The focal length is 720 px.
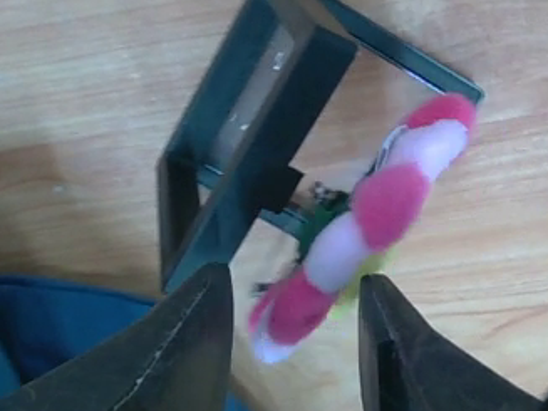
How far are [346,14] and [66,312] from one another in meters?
0.132

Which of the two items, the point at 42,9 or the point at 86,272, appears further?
the point at 86,272

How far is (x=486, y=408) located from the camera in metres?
0.074

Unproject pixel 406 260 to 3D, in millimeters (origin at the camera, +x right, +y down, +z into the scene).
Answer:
(45, 18, 239)

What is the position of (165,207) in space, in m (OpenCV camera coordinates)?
(-0.028, 0.000, 0.191)

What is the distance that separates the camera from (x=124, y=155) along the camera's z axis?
0.766 feet

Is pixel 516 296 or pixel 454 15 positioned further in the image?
pixel 516 296

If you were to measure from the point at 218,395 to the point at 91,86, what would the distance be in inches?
4.98

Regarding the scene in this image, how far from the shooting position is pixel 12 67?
22.6 cm

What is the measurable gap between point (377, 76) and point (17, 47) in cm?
11.0

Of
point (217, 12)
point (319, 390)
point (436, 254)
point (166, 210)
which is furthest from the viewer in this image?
point (319, 390)

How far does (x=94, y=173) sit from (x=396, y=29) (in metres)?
0.106

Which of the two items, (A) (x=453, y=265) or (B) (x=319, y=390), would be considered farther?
(B) (x=319, y=390)

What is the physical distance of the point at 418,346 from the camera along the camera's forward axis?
0.097 metres

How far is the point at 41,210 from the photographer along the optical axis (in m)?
0.243

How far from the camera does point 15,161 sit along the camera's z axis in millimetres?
237

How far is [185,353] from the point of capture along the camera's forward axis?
102 mm

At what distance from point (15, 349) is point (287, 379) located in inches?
3.67

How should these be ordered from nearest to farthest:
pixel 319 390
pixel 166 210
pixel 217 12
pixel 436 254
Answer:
pixel 166 210
pixel 217 12
pixel 436 254
pixel 319 390

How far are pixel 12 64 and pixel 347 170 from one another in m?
0.109

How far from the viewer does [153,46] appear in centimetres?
22.0

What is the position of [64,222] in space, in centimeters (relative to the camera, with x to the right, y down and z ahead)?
(-6.9, 0.5, 24.4)

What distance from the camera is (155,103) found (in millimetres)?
226
